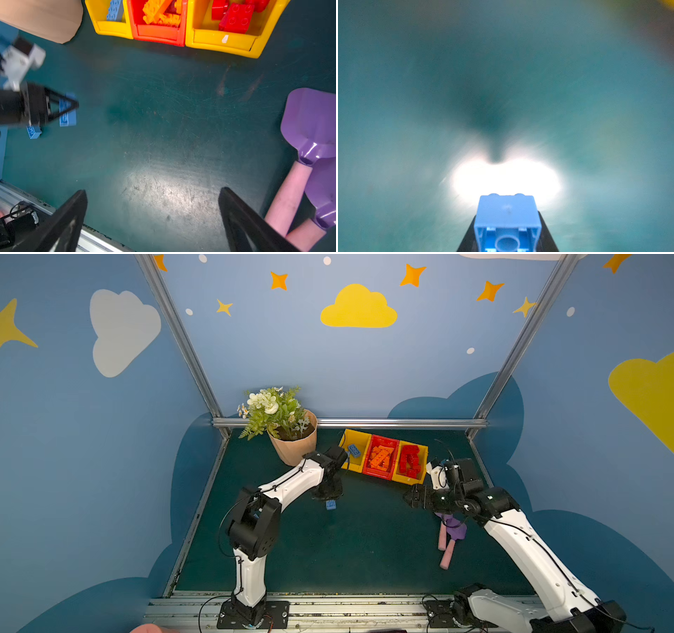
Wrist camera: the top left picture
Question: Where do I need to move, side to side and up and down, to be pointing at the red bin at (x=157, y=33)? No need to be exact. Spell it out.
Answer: right: two centimetres / up: ten centimetres

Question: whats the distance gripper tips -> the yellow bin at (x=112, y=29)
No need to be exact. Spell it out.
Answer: thirty-five centimetres

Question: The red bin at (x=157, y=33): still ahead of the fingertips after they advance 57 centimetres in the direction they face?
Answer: no

